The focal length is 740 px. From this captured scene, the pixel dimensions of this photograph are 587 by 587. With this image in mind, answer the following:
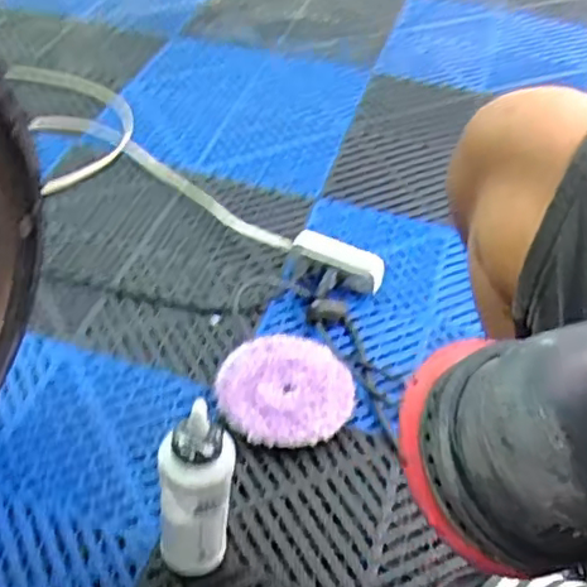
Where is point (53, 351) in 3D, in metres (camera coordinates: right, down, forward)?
(-0.279, 0.068, 0.846)

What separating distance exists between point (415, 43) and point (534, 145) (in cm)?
106.1

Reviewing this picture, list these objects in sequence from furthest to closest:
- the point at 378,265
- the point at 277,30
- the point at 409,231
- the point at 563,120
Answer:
the point at 277,30 > the point at 409,231 > the point at 378,265 > the point at 563,120

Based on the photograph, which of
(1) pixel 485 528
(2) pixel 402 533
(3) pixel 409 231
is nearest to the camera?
(1) pixel 485 528

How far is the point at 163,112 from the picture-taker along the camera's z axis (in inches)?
47.75

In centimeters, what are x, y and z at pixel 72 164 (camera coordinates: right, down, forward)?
(-32.9, -19.1, 109.8)

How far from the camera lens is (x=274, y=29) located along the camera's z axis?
4.897ft

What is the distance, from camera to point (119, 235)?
3.331ft

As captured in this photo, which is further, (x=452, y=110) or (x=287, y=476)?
(x=452, y=110)

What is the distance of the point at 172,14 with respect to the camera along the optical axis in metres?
1.467

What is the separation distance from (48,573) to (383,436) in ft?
1.223

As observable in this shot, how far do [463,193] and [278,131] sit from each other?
0.761 meters

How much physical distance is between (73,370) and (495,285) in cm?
52.7

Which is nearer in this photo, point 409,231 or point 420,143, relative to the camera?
point 409,231

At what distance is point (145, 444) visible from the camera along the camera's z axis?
2.540 ft

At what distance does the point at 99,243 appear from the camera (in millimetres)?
1001

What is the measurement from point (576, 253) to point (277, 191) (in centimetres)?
72.0

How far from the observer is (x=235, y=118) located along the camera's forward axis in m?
1.229

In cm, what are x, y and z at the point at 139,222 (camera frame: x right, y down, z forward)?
(-21.8, -9.9, 104.0)

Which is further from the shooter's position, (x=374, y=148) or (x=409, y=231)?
(x=374, y=148)

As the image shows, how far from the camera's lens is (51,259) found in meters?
0.951

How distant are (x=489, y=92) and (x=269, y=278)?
658 mm

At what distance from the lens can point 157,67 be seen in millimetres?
1310
